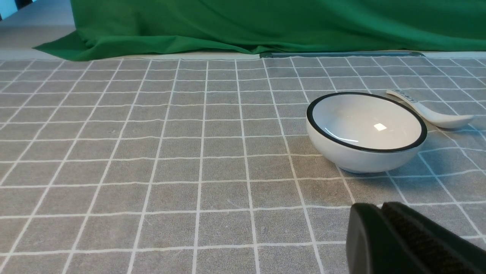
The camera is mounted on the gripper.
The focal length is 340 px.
How broad is the black-rimmed bowl? No need to be exact. Don't use digits.
eleven centimetres
